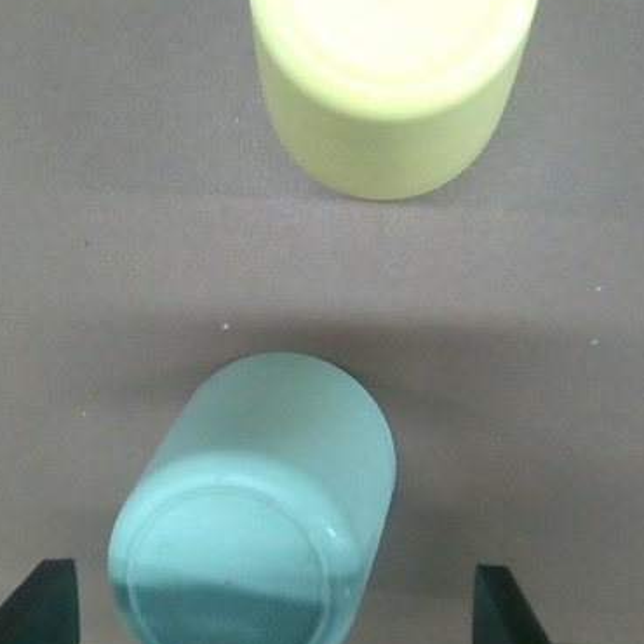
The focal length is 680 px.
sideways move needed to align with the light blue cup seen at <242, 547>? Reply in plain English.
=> 0.7 cm left, roughly.
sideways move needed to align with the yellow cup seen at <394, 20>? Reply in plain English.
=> 2.3 cm right, roughly.
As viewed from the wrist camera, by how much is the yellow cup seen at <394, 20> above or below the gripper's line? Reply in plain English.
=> Jog 12.3 cm up.
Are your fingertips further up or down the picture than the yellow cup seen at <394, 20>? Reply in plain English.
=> The fingertips are further down in the picture.
